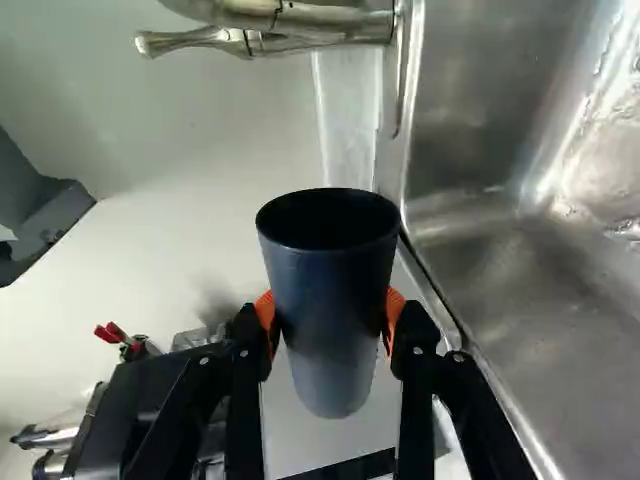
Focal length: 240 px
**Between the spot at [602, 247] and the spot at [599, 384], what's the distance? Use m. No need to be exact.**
0.16

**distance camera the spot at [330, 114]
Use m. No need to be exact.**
0.39

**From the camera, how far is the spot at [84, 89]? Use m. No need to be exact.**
0.33

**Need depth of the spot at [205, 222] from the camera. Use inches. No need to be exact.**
20

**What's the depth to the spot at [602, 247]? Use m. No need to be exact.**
0.27

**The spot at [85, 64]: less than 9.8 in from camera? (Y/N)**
N

